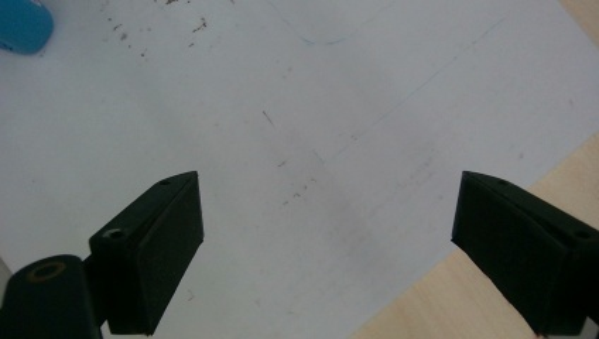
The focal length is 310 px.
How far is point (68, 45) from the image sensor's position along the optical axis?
0.25m

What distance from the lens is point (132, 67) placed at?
25.1 cm

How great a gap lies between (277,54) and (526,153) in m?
0.22

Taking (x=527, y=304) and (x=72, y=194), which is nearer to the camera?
(x=527, y=304)

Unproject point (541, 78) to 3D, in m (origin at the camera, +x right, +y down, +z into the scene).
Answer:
(0.204, -0.076, 0.256)

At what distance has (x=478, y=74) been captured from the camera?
0.837 feet

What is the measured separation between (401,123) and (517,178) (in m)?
0.10

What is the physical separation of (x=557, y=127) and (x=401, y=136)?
13.1cm

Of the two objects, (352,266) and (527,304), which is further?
(352,266)

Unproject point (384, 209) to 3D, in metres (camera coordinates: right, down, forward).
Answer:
(0.069, 0.033, 0.247)

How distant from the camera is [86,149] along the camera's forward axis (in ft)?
0.81

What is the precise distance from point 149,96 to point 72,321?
23.4cm

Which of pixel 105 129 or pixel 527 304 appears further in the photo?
pixel 105 129

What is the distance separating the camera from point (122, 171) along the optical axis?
0.25 metres

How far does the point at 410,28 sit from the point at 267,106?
13.7 cm

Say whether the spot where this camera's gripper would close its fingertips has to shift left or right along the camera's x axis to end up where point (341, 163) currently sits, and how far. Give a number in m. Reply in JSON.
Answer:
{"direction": "right", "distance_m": 0.025}

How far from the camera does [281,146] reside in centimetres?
24.9

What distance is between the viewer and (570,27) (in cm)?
25.9

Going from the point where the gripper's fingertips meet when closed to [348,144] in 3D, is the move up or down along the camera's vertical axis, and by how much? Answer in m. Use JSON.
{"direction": "up", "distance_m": 0.026}

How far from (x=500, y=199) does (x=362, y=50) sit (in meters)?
0.21

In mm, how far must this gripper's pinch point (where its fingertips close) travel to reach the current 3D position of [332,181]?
137

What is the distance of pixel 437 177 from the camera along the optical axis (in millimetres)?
249

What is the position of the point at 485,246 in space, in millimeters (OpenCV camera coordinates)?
(50, 21, 82)

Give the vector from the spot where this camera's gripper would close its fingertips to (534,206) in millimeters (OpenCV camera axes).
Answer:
(46, 2, -41)

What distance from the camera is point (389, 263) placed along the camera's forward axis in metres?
0.24
